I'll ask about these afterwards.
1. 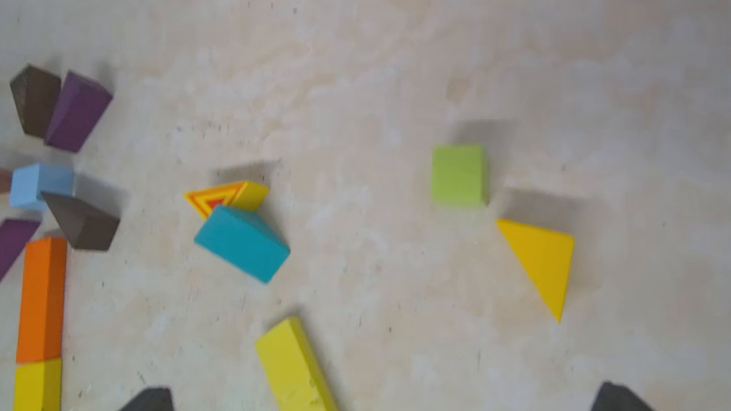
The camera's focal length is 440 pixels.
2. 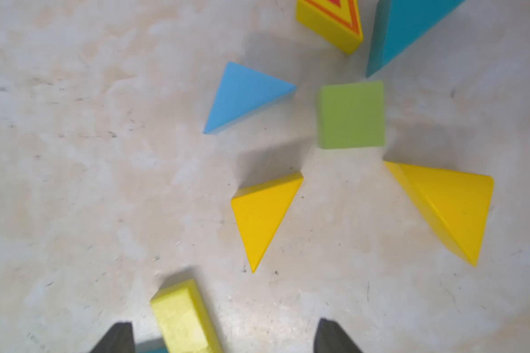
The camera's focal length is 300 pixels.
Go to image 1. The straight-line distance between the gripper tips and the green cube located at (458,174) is 16.2 centimetres.
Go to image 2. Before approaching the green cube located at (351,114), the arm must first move 5.9 centimetres right and 4.0 centimetres up.
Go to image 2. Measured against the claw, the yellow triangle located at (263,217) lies right.
